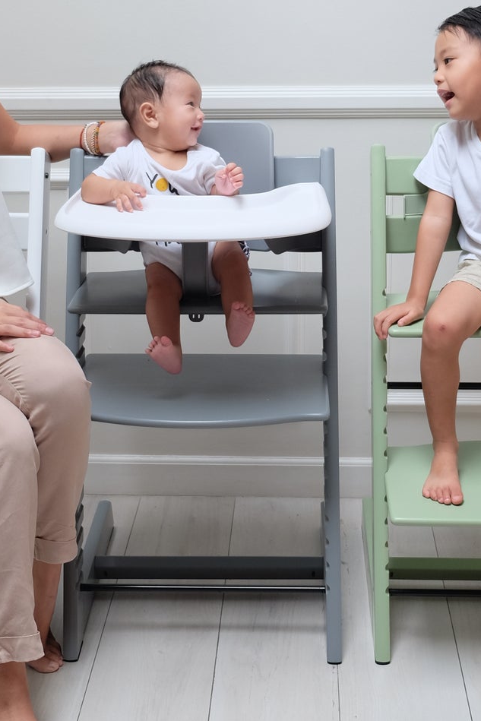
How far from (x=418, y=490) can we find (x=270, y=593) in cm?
41

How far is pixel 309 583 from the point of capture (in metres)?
2.18

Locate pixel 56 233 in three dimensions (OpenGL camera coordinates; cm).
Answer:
(-41, 29, -249)

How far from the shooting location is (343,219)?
2.40 metres

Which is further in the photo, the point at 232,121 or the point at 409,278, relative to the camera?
the point at 409,278

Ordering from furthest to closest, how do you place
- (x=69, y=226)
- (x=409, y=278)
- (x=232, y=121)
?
1. (x=409, y=278)
2. (x=232, y=121)
3. (x=69, y=226)

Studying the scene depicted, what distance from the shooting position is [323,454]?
8.16 ft

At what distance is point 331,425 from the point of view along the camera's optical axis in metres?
2.03

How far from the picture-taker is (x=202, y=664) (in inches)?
79.5

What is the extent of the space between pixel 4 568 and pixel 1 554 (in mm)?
22

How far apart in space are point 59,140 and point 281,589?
36.5 inches

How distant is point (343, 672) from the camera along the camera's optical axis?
6.56ft

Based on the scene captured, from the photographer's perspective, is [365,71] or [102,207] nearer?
[102,207]

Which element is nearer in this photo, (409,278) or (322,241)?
(322,241)

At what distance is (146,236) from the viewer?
166cm

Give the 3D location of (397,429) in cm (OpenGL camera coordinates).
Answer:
(36, -15, -258)

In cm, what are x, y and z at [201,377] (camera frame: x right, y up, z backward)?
(-7, -3, -208)

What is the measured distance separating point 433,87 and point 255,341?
0.68 meters

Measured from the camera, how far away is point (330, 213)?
1759mm

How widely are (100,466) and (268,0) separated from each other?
43.8 inches

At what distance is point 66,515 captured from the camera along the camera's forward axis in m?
1.85

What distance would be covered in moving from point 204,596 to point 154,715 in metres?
0.37

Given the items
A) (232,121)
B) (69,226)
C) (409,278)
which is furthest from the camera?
(409,278)
